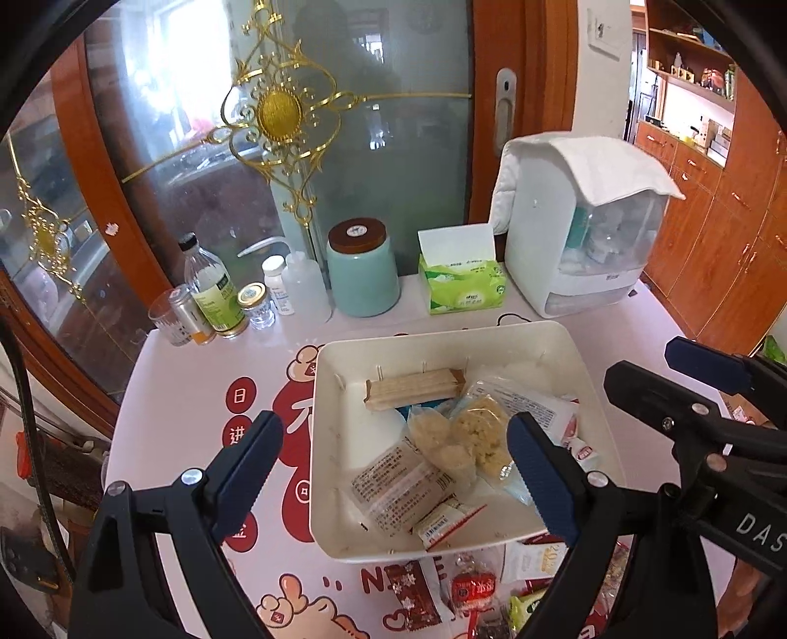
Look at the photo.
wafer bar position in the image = (x=413, y=389)
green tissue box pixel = (x=463, y=285)
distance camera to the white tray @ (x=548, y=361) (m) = 0.383
